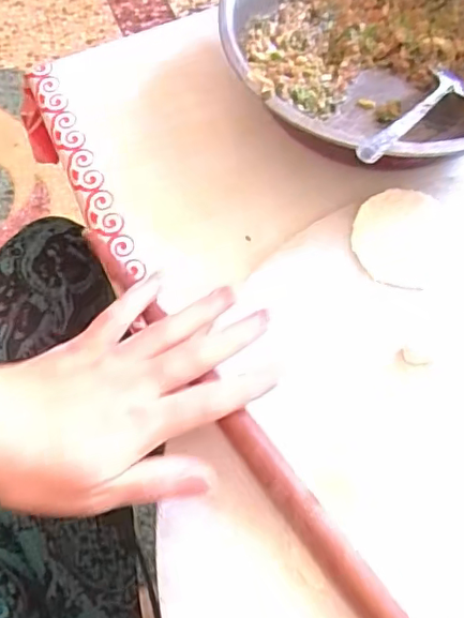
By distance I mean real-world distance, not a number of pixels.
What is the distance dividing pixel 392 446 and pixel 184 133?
0.273 m

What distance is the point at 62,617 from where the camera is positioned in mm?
404

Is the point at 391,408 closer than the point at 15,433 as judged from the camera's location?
No

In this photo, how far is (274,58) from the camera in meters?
0.462

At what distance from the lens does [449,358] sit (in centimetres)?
37.4

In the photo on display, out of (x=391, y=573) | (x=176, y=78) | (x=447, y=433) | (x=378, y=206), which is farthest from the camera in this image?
(x=176, y=78)

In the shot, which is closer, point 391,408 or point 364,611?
point 364,611

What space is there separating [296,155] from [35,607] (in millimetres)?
363

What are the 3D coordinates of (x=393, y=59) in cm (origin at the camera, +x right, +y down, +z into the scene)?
(13.3, -20.6, 48.8)

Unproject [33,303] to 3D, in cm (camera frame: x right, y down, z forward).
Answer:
(-16.7, -0.5, 50.4)

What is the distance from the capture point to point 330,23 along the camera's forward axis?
0.498 meters

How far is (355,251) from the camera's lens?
40.6cm

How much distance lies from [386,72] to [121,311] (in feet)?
1.005

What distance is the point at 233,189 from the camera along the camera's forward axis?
17.51 inches

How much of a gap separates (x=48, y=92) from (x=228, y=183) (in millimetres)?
180

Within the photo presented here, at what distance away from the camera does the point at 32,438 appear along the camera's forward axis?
290mm

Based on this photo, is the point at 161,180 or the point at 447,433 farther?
the point at 161,180

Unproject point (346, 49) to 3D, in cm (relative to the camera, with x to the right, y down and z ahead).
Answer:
(9.4, -21.4, 48.6)

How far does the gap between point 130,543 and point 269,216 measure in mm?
269

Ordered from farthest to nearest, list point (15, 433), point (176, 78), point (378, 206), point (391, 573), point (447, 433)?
point (176, 78) → point (378, 206) → point (447, 433) → point (391, 573) → point (15, 433)

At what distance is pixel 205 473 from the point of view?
0.320 m

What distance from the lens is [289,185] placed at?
1.442 feet

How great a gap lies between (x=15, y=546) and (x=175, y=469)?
6.83 inches
